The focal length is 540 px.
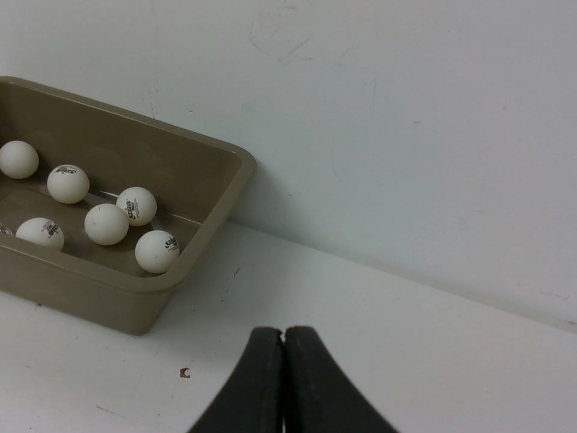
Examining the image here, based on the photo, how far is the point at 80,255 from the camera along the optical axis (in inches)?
19.98

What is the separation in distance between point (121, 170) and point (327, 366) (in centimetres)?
52.2

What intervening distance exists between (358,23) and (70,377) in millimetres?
363

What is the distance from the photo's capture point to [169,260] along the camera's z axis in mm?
490

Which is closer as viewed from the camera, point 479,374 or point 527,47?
point 527,47

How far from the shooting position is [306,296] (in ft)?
1.737

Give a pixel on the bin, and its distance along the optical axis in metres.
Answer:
[20, 264], 0.402 metres

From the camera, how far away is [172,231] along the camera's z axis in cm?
56.7

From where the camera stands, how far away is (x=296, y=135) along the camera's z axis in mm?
530

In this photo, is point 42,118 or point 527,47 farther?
point 42,118

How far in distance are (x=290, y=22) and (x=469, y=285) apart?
0.323 meters

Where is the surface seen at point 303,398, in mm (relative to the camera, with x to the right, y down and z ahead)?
(2, 29, 86)

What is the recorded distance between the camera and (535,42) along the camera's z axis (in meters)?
0.437

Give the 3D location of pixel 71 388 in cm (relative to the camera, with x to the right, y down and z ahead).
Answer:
(-16.1, 12.8, 39.8)

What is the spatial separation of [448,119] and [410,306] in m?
0.187

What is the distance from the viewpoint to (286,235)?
1.971ft

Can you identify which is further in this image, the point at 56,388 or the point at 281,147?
the point at 281,147

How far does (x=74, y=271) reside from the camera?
1.217 ft
